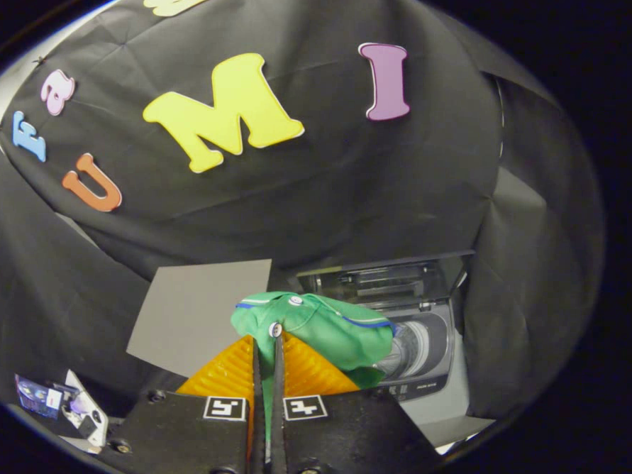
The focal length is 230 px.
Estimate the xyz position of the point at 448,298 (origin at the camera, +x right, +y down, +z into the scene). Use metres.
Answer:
(0.374, 0.182, 0.526)

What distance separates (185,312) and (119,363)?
3.177ft

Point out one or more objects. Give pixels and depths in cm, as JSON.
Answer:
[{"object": "green polo shirt", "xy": [330, 326], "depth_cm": 13.5}]

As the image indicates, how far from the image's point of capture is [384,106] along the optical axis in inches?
18.99

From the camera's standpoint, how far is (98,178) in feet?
1.611

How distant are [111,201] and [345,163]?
0.855 meters

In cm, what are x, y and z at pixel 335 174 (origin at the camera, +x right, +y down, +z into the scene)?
(6.7, -21.7, 68.0)

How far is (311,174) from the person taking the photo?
0.660 m

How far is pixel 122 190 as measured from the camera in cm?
57.0

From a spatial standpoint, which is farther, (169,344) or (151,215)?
(151,215)

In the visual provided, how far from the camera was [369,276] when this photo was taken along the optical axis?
0.430 meters

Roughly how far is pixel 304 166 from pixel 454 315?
64.0 cm

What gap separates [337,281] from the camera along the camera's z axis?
1.492ft

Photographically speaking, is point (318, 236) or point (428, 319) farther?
point (318, 236)

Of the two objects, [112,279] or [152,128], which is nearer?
[152,128]

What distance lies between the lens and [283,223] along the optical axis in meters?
0.857

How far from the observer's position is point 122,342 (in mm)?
748

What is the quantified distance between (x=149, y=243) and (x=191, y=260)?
0.252 m
